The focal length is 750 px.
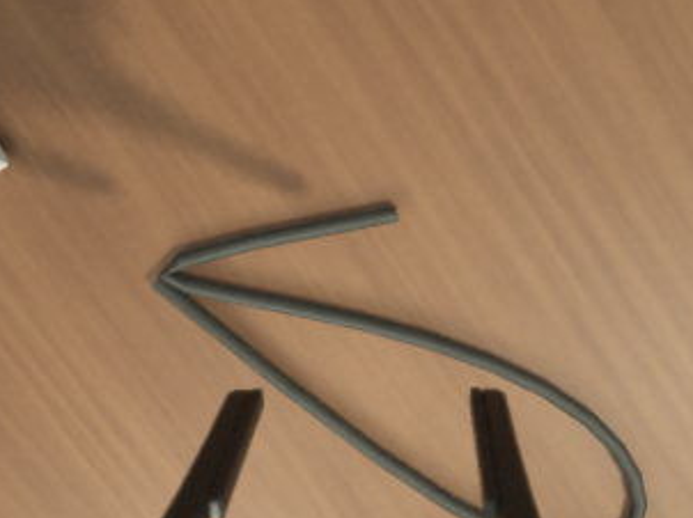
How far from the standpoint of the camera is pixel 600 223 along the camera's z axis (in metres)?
0.22

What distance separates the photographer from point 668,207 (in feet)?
0.71

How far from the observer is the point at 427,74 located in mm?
219

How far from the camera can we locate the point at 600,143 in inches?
8.53

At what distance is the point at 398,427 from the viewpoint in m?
0.24

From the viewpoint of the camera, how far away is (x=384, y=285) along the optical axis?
0.23 metres

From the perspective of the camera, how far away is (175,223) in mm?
234

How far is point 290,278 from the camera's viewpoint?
23.3 centimetres

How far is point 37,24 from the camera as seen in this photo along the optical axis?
0.749ft
